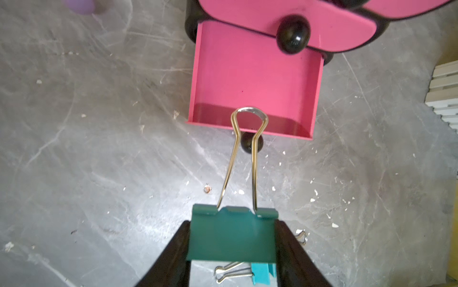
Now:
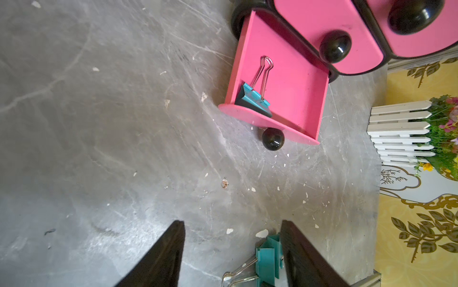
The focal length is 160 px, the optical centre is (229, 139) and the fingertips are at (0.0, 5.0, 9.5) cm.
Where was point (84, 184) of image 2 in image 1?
[90, 199]
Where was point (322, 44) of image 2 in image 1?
[277, 35]
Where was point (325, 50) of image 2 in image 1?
[281, 42]
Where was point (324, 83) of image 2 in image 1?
[318, 66]
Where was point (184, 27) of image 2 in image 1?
[148, 57]
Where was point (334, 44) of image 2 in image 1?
[288, 34]
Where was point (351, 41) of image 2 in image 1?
[307, 24]
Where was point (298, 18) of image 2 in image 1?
[240, 17]
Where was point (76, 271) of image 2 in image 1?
[94, 257]
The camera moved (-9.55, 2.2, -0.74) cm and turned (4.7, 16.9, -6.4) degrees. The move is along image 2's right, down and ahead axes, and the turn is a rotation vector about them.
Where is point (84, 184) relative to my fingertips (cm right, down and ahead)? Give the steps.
Match in image 1: (90, 199)
Lens distortion: small
With the camera's turn undone = (90, 199) rotated by (-4.7, -16.9, 6.4) degrees = (-48, 218)
Shift in x = -48 - 84 = -132 px
Pixels from centre = -48 - 229 = -277 px
Depth = (focal length × move right - pixels from centre × move ahead) / shift = (160 × (-9.55) - (-277) × (-0.74)) / (-132) = (-1528 - 204.98) / (-132) = -1732.98 / (-132) = 13.1 cm
Right of the camera ≈ -11.9 cm
Down from the camera ≈ 3.5 cm
Offset = (right, down, depth) - fingertips = (-11.9, 3.5, 13.1) - (0.0, 5.0, 9.5) = (-11.9, -1.5, 3.6) cm
If I closed now, would that point be between the fingertips? no
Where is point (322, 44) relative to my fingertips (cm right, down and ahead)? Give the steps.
Match in image 1: (277, 35)
Lens distortion: small
With the camera's turn undone = (277, 35) rotated by (-4.7, -16.9, 6.4) degrees = (237, 60)
Shift in x = 237 - 322 = -85 px
Pixels from centre = 237 - 229 = 8 px
Depth = (focal length × move right - pixels from centre × move ahead) / shift = (160 × (-9.55) - 8 × (-0.74)) / (-85) = (-1528 - (-5.92)) / (-85) = -1522.08 / (-85) = 17.9 cm
Right of the camera ≈ 10.4 cm
Down from the camera ≈ -9.9 cm
Offset = (right, down, depth) - fingertips = (10.4, -9.9, 17.9) - (0.0, 5.0, 9.5) = (10.4, -14.9, 8.4) cm
If I closed now, would that point be between the fingertips? no
